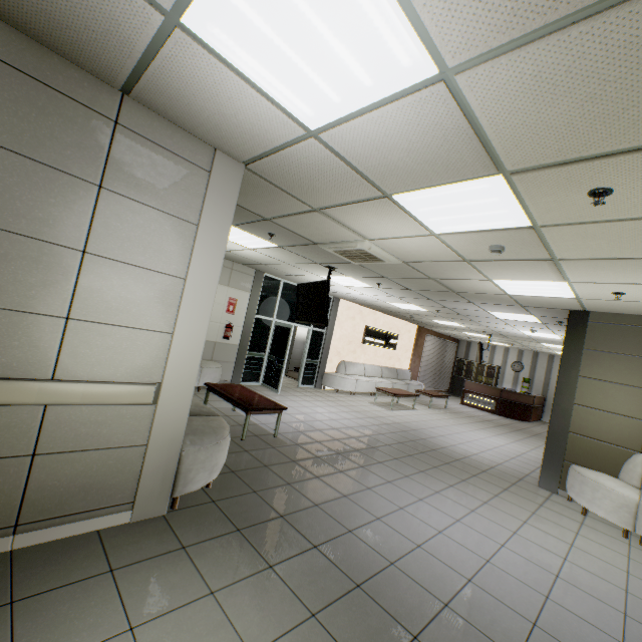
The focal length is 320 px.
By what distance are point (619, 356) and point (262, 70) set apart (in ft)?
22.1

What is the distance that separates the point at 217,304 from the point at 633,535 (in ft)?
29.0

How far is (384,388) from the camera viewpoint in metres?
10.9

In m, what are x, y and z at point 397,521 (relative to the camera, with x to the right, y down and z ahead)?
(0.87, 2.26, 3.63)

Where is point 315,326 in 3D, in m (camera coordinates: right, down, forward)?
(-0.19, 0.19, 10.98)

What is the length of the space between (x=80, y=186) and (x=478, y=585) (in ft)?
14.9

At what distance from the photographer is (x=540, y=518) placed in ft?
14.8

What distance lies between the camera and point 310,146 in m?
2.50

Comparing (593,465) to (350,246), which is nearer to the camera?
(350,246)

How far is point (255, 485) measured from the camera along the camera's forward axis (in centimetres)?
376

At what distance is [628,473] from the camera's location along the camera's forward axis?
16.2 ft

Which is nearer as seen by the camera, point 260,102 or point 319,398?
point 260,102

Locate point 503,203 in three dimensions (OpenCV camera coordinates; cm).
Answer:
(154, -100, 272)

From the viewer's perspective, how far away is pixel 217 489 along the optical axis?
11.5ft

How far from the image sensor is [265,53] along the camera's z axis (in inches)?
67.7

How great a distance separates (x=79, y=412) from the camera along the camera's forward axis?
239 centimetres

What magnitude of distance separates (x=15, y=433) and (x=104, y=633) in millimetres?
1350

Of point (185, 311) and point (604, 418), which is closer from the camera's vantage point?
point (185, 311)

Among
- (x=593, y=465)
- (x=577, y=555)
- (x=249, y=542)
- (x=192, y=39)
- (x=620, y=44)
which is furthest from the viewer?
(x=593, y=465)

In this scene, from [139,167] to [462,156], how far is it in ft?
7.86

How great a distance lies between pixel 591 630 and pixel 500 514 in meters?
1.80

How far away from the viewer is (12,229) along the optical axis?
204cm

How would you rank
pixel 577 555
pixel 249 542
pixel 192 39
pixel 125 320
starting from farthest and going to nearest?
pixel 577 555
pixel 249 542
pixel 125 320
pixel 192 39
